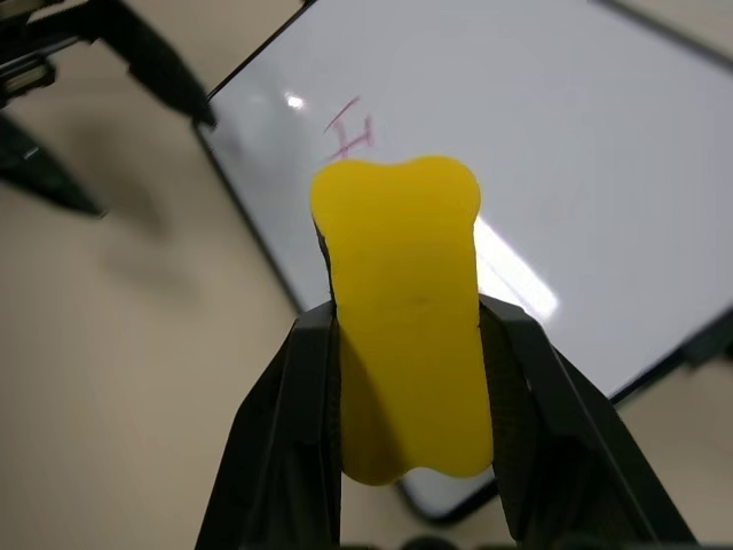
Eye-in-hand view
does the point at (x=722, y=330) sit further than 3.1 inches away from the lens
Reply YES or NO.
YES
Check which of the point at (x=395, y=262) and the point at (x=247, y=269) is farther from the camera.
The point at (x=247, y=269)
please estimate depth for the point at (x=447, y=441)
3.4 inches
